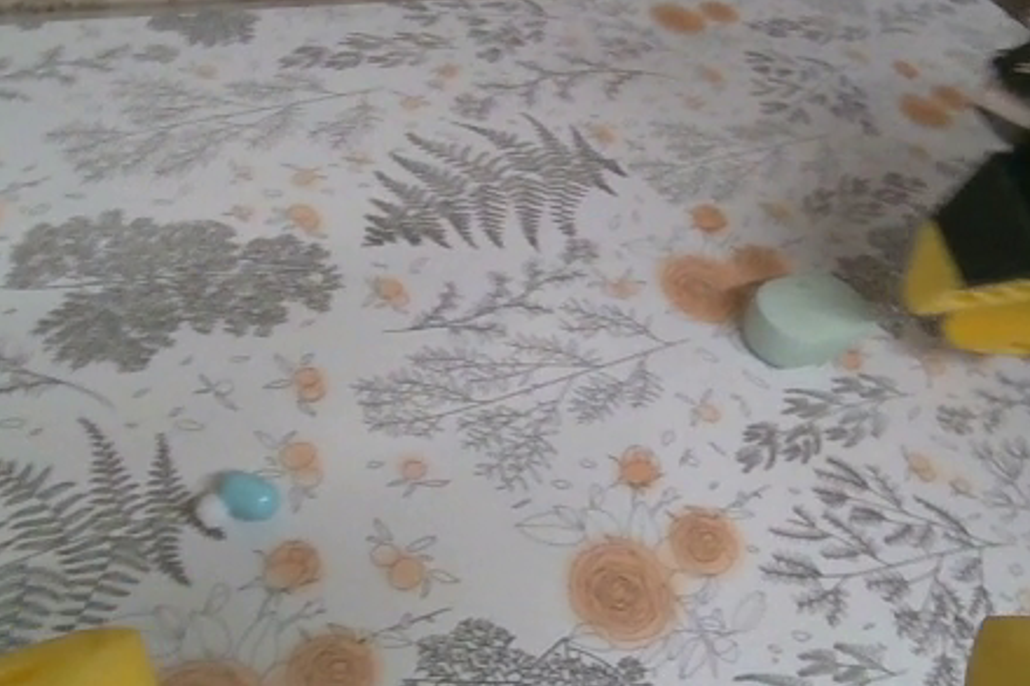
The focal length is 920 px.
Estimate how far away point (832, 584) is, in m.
0.354
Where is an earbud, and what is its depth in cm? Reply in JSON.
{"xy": [246, 497], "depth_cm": 30.9}
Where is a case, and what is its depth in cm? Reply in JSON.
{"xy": [797, 324], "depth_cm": 41.4}
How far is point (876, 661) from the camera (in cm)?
33.5
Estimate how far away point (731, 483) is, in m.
0.376
